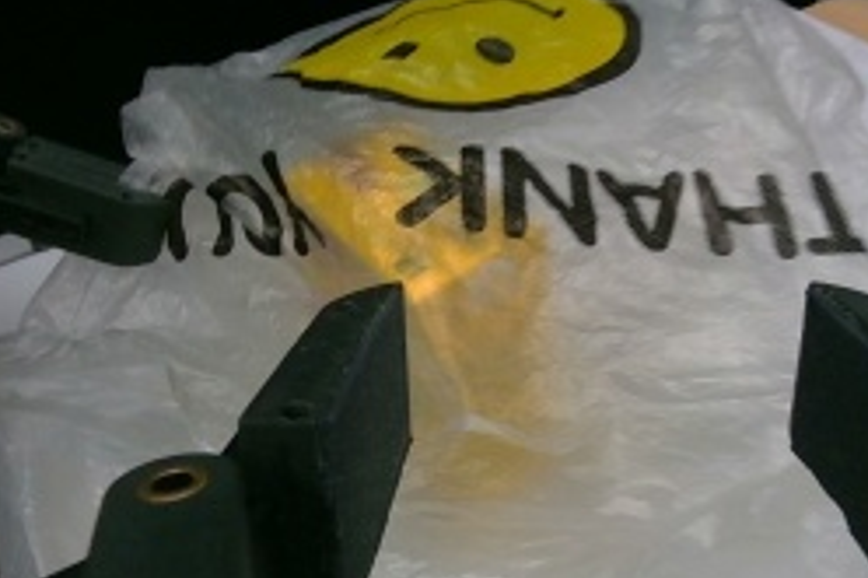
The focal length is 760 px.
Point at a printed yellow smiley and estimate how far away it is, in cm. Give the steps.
Position in the image: (526, 36)
Opposite edges: (308, 83), (630, 16)
Span in pixels = sqrt((630 - 308)^2 + (83 - 16)^2) = 329 px
Physical span: about 10.7 cm
Depth = focal length * physical span / span in pixels = 760 * 10.7 / 329 = 24.7 cm
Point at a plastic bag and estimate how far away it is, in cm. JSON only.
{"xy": [656, 555], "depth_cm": 23.1}
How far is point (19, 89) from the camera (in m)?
0.83
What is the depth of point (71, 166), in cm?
20.7
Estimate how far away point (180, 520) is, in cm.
6.1
